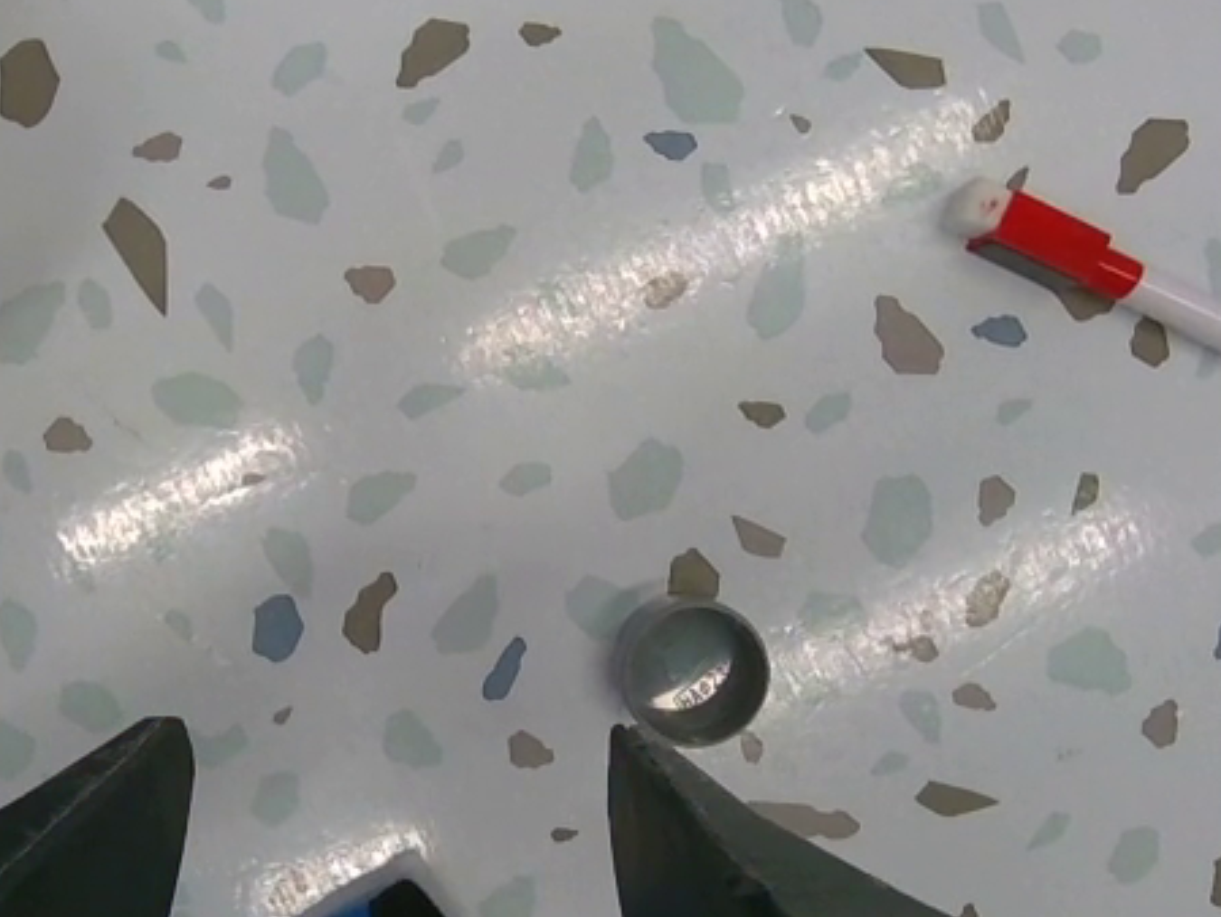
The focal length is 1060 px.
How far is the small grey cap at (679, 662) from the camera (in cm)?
23.0
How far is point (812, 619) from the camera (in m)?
0.244
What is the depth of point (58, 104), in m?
0.236
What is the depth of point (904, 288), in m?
0.236
